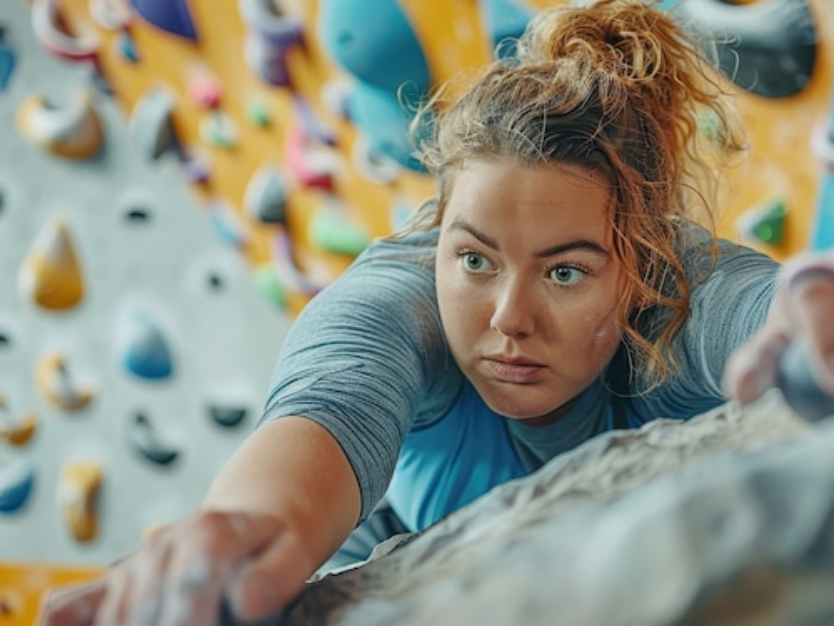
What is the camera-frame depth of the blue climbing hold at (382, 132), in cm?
134.7
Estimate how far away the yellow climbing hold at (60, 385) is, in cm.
157.8
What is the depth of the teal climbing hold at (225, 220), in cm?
149.7
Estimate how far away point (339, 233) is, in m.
1.422
